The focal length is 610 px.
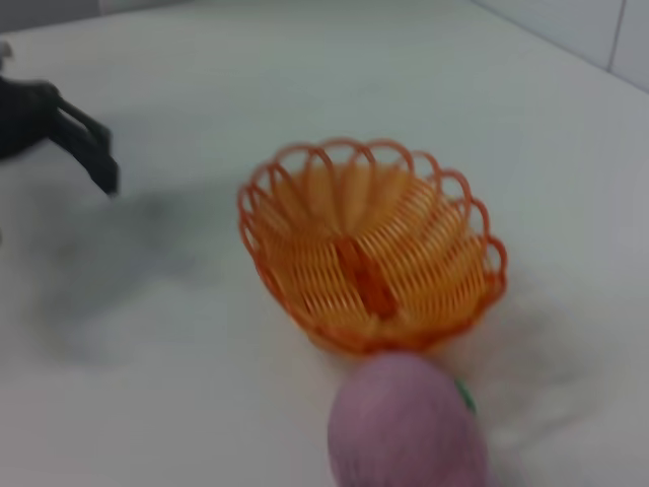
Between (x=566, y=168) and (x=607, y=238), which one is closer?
(x=607, y=238)

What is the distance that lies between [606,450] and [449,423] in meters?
0.078

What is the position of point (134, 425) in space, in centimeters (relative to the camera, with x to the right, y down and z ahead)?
(-9.1, 8.3, 28.5)

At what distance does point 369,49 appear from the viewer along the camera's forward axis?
2.040 feet

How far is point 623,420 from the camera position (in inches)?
10.59

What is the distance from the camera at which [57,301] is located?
0.354 m

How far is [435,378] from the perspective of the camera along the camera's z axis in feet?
0.788

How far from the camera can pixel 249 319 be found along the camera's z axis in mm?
333

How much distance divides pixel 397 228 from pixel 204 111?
25.3 cm

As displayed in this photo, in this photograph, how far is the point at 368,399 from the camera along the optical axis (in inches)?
9.35

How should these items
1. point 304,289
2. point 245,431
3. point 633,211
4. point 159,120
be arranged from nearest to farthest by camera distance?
point 245,431 → point 304,289 → point 633,211 → point 159,120

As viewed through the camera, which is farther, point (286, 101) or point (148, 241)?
point (286, 101)

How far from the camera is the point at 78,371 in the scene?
31.3cm

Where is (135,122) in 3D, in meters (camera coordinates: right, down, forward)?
(-0.167, -0.105, 0.526)

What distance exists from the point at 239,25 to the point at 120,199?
1.143ft

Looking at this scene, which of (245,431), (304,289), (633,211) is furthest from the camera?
(633,211)

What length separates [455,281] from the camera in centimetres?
31.3

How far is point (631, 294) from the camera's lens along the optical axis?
1.073ft

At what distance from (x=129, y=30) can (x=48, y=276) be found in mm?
433

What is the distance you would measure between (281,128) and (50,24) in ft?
1.445

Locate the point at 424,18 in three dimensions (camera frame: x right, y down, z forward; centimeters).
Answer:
(10.3, -25.0, 68.2)

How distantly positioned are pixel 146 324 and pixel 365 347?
5.34 inches
